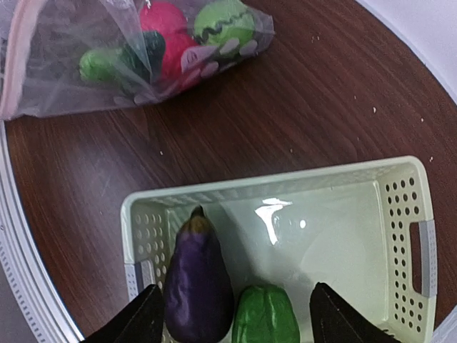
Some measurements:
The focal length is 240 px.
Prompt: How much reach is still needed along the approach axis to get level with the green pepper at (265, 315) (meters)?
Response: roughly 0.064 meters

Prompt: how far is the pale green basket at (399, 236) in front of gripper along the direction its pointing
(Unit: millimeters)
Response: roughly 111 millimeters

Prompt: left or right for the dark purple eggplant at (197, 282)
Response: left

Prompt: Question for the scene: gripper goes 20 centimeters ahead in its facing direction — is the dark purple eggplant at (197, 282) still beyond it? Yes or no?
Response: no

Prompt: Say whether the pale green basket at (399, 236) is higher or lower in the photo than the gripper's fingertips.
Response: higher

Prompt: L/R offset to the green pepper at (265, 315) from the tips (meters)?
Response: right 0.030 meters

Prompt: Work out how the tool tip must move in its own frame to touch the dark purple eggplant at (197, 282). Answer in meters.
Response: left 0.034 meters; down 0.091 meters; forward 0.085 meters

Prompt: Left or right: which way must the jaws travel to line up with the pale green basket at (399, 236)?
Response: right

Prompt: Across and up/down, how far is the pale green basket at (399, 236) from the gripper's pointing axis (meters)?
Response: right 0.186 meters; down 0.070 meters

